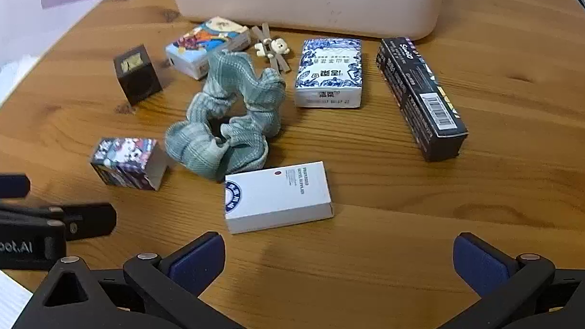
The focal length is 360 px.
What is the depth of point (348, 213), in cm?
20.4
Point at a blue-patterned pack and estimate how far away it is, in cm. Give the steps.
Position in the image: (330, 73)
Opposite edges: (297, 73), (362, 73)
Apparent size = 362 - 297 = 65 px
Physical size ≈ 4.7 cm
Depth = focal length × physical size / apparent size = 360 × 4.7 / 65 = 26.0 cm
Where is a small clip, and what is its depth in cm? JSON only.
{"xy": [273, 49], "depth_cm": 28.7}
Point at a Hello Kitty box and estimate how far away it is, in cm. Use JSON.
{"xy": [126, 162], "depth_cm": 19.7}
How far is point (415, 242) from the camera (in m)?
0.192
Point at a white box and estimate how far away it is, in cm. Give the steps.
Position in the image: (277, 198)
Opposite edges: (224, 206), (329, 188)
Apparent size = √((329 - 224)² + (206 - 188)²) = 107 px
Physical size ≈ 5.9 cm
Depth = focal length × physical size / apparent size = 360 × 5.9 / 107 = 19.9 cm
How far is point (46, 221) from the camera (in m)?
0.110
